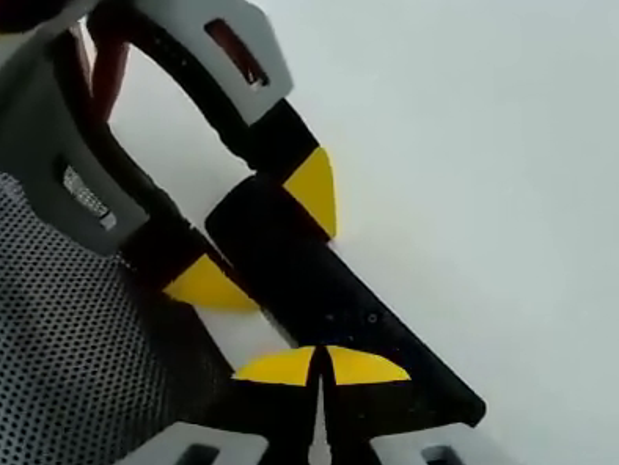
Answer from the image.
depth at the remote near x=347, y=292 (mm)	151
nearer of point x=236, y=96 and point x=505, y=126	point x=236, y=96
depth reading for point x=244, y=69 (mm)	96
